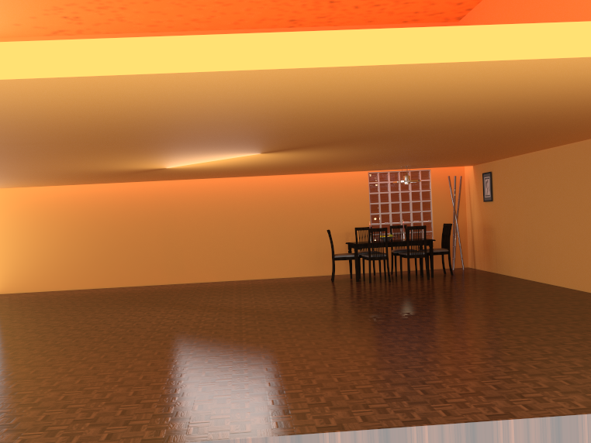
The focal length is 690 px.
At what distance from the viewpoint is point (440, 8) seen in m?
11.0

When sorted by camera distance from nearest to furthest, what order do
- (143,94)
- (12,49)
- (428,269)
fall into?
1. (12,49)
2. (143,94)
3. (428,269)

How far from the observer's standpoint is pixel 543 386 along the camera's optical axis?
3867 mm

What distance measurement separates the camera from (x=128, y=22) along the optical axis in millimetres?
10817

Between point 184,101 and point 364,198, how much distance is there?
8.04m

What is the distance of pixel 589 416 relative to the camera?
3.33 m

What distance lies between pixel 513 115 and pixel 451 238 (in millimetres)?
6702

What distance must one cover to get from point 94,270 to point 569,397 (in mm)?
9104

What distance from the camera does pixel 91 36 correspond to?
37.2ft

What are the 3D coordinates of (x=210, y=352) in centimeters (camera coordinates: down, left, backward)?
(103, 66, -533)

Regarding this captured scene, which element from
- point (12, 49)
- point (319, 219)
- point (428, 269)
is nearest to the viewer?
point (12, 49)

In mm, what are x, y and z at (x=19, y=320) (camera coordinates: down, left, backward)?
(1139, 3186, -7831)

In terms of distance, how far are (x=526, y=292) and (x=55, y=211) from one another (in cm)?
747

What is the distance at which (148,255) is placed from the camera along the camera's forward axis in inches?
450

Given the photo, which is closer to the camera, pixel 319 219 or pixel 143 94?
pixel 143 94

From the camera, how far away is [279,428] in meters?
3.32

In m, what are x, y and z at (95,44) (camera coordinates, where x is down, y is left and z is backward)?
(-0.80, 0.91, -3.13)

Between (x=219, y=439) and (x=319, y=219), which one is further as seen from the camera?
(x=319, y=219)

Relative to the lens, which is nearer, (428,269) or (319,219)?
(428,269)

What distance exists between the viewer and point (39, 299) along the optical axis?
10091 mm

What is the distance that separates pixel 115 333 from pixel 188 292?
351cm

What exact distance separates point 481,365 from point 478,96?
172 centimetres

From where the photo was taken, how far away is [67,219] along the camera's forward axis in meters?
11.3
